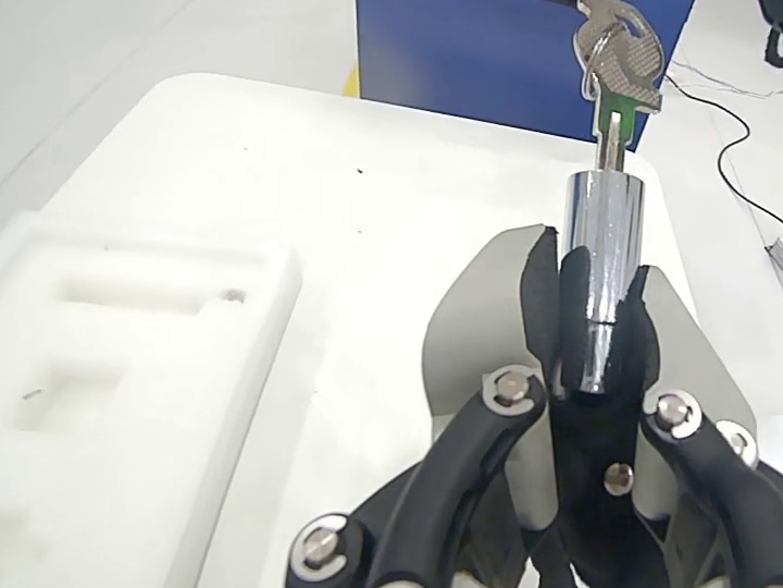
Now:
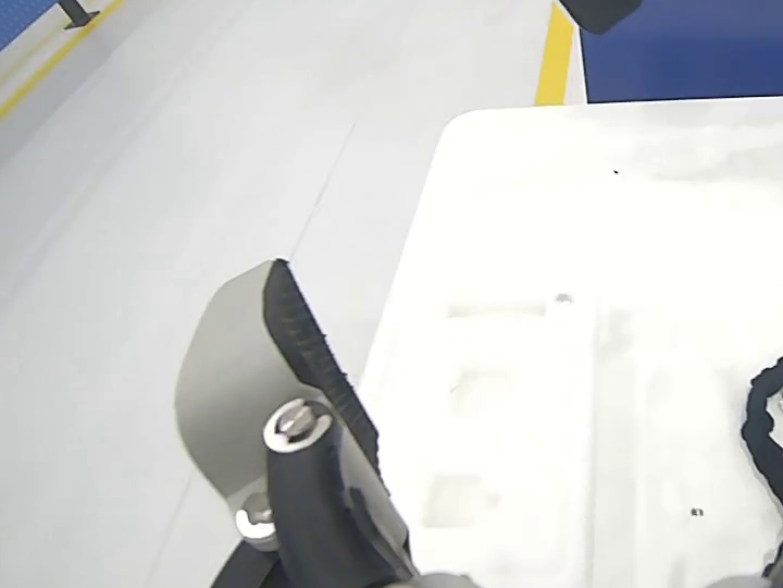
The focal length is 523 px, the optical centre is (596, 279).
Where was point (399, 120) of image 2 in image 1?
[158, 92]
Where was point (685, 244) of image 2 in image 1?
[420, 259]
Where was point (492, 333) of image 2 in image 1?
[119, 326]
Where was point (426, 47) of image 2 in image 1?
[217, 24]
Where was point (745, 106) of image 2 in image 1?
[523, 136]
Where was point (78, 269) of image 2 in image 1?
out of view
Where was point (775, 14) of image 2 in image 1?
[564, 54]
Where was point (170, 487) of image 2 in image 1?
out of view
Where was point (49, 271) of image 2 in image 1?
out of view
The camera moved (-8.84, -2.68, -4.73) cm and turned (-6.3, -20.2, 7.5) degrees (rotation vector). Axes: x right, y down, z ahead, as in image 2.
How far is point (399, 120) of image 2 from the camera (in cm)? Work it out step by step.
Match in image 1: (158, 92)
Lens distortion: too large to triangulate
Depth by eye ≈ 172.9 cm
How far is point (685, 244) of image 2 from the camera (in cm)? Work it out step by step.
Match in image 1: (420, 259)
Lens distortion: small
Corrected for the turn = (420, 259) rotated by (6.3, 20.2, -7.5) degrees = (605, 214)
Parallax in x = 605 - 685 = -80 px
Pixels from centre = 605 - 596 = 9 px
Depth = (focal length · move right - pixels from centre · move ahead) / parallax = (523 · (-8.84) - 9 · (-4.73)) / (-80) = (-4623.32 - (-42.57)) / (-80) = -4580.75 / (-80) = 57.3 cm
